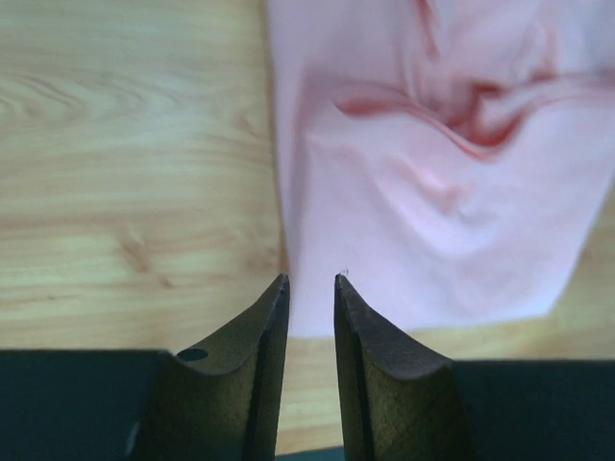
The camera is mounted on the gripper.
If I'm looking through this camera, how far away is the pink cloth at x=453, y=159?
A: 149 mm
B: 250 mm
B

